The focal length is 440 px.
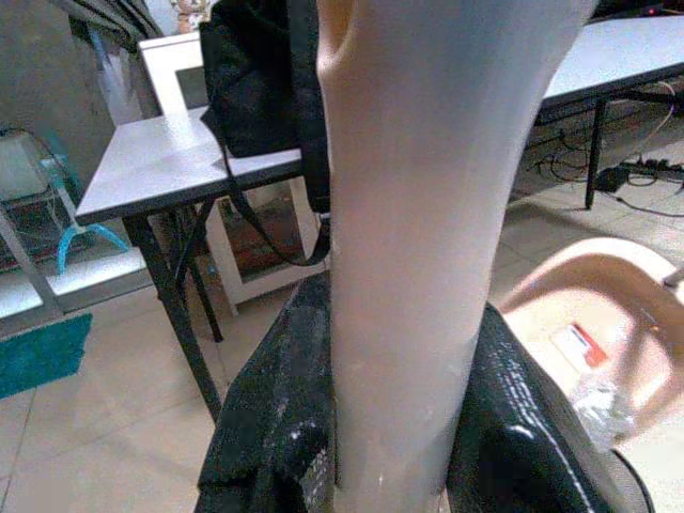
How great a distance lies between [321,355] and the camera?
65mm

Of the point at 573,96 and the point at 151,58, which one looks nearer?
the point at 573,96

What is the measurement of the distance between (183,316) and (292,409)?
67.0 cm

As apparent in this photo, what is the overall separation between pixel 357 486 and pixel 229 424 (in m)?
0.025

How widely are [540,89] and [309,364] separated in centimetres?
4.7

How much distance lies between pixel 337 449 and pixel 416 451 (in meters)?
0.012

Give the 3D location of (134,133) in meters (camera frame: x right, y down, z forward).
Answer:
(-0.452, -0.268, 0.935)

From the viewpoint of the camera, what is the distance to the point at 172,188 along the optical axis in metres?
0.548

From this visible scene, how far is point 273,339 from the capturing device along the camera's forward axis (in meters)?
0.074

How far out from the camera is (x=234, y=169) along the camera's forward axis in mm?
579

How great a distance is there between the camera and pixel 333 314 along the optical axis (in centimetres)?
6.2

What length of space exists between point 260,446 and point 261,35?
560mm

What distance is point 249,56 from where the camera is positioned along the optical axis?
0.543 meters

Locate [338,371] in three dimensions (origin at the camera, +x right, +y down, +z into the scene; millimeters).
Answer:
(-1, 16, 64)

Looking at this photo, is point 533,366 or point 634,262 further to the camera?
point 634,262

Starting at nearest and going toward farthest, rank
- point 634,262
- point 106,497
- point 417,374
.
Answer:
point 417,374 → point 634,262 → point 106,497

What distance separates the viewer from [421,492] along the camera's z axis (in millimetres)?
70

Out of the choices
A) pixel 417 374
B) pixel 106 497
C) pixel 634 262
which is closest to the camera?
pixel 417 374

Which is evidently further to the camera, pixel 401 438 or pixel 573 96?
pixel 573 96

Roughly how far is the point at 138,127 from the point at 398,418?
1102 mm

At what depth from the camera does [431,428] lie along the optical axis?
0.063 metres

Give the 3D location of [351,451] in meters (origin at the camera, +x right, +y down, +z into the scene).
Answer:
(0.001, 0.030, 0.068)

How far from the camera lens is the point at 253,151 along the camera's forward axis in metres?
0.606
